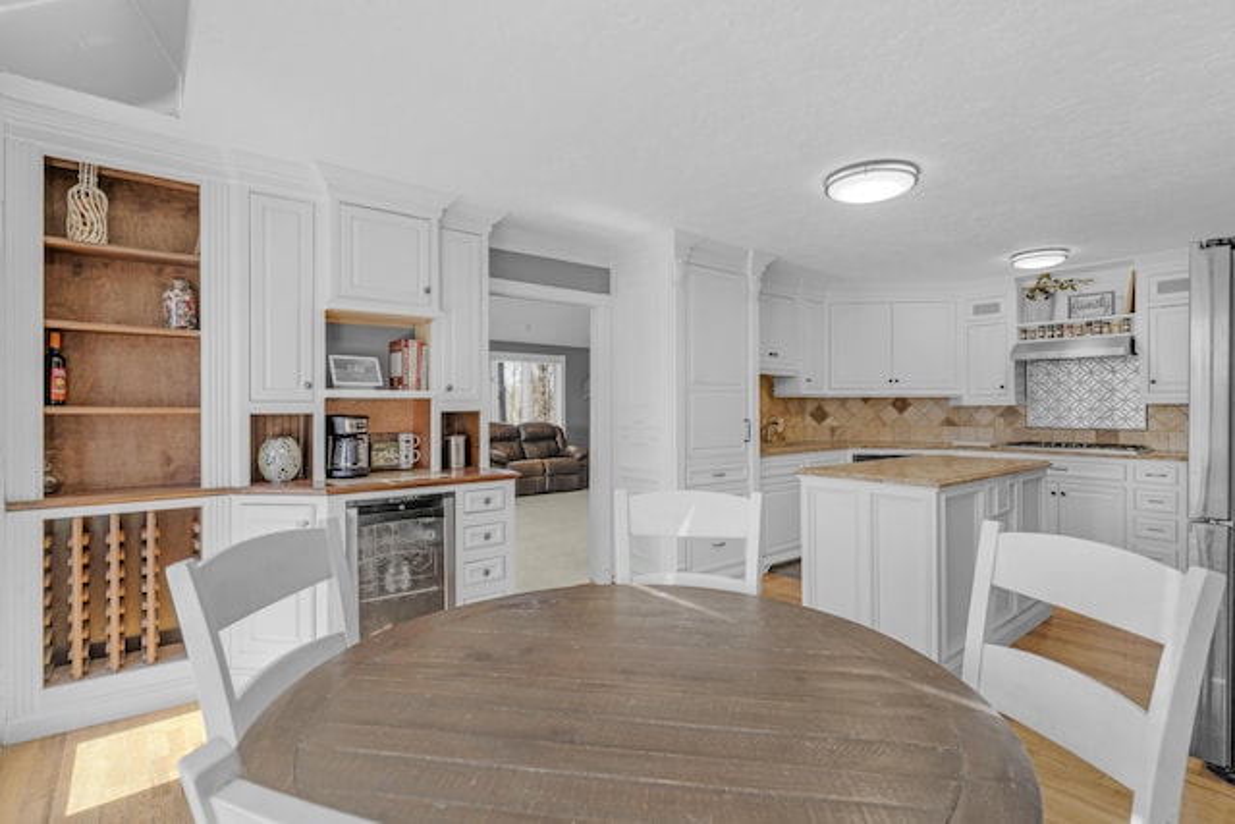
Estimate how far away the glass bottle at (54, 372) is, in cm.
253.1
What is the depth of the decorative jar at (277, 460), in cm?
294.1
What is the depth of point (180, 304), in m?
2.814
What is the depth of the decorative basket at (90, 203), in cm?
260.7
